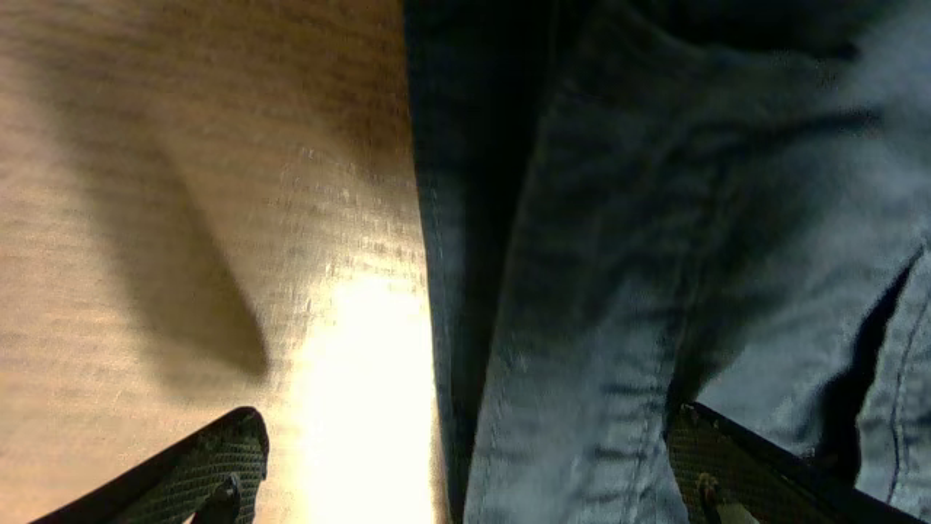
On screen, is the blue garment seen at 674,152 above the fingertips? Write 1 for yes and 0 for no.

1

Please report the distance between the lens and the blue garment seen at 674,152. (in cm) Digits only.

9.6

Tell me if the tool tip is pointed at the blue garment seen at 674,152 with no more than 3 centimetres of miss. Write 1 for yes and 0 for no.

0

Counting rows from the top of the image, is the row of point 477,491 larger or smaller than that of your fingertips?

larger

